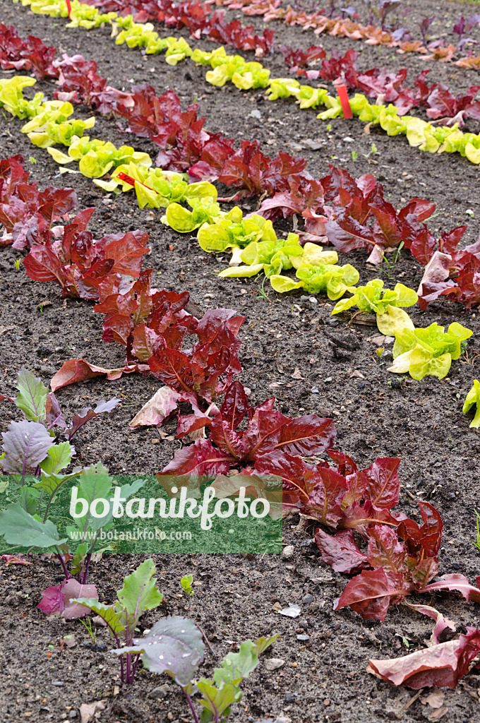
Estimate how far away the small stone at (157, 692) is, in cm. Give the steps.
Endpoints: (148, 697), (169, 687)
Physical size ~ 5.6 cm
Apparent size = sqrt((169 - 148)**2 + (697 - 687)**2) = 23 px
Focal length ~ 640 px
Depth = focal length * physical size / apparent size = 640 * 5.6 / 23 = 155.8 cm
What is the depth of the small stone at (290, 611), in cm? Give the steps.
Endpoints: (279, 610), (298, 615)
Physical size ~ 5.3 cm
Apparent size = sqrt((298 - 279)**2 + (615 - 610)**2) = 20 px
Depth = focal length * physical size / apparent size = 640 * 5.3 / 20 = 169.6 cm
